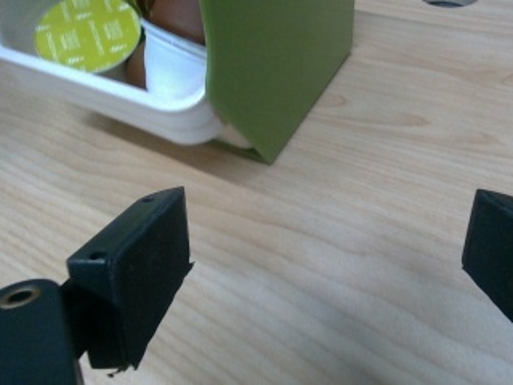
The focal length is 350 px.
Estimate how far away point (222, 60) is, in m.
0.121
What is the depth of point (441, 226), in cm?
15.8
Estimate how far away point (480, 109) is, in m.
0.203
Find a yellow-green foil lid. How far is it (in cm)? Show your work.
Pixel: (87, 34)
Endpoints: (36, 36), (138, 36)
Apparent size = 138 - 36 = 102 px
Physical size ≈ 5.2 cm
Distance = focal length × physical size / apparent size = 350 × 5.2 / 102 = 17.8 cm
